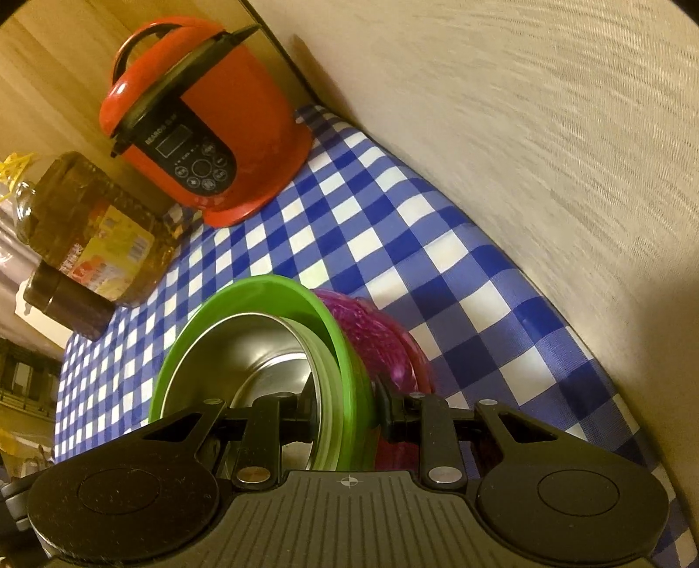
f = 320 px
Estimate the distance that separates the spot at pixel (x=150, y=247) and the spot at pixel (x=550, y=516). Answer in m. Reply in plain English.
The distance separating the spot at pixel (x=150, y=247) and the spot at pixel (x=550, y=516) is roughly 0.548 m.
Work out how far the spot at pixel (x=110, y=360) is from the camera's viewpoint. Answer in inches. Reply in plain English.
Measured from the camera, the spot at pixel (x=110, y=360) is 18.2 in away.
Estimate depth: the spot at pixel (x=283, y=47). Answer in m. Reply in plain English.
In this image, the depth of the spot at pixel (x=283, y=47) is roughly 0.423 m.
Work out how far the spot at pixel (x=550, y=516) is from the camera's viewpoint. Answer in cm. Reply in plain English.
The spot at pixel (x=550, y=516) is at a depth of 4.0 cm.
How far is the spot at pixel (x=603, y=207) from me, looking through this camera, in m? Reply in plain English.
The depth of the spot at pixel (x=603, y=207) is 0.095 m.
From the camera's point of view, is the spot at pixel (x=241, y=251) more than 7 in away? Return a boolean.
true
